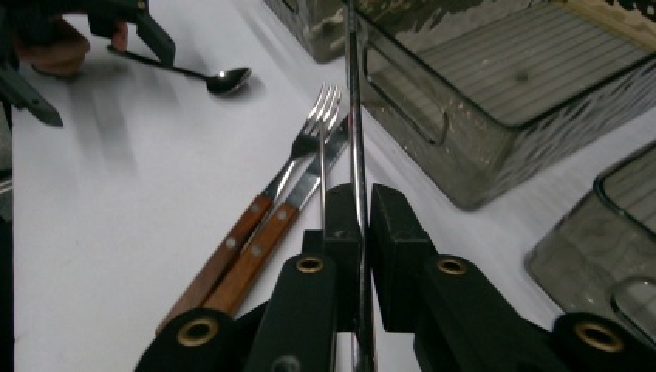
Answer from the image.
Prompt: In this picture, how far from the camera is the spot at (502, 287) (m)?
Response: Approximately 0.184 m.

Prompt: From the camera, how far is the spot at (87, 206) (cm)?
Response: Maybe 23.7 cm.

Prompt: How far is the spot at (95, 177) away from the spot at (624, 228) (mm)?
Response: 314 mm or so.

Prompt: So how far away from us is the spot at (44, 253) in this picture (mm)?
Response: Its depth is about 218 mm.

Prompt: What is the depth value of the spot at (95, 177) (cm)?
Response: Its depth is about 25.2 cm.

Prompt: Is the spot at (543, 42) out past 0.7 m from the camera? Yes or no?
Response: No

